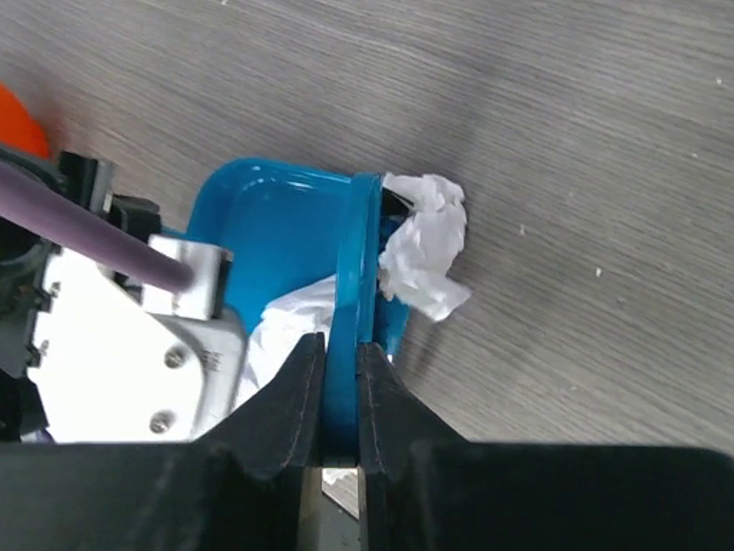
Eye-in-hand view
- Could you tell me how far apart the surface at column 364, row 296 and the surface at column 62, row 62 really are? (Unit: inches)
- about 13.6 in
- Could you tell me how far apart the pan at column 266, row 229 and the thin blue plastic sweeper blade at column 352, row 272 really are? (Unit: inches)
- about 5.9 in
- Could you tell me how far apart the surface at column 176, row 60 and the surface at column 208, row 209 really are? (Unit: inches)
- about 4.2 in
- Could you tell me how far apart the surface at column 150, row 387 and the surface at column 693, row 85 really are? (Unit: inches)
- about 8.2 in
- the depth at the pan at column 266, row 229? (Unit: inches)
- about 11.1 in
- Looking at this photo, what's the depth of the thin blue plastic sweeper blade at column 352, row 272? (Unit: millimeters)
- about 143 mm
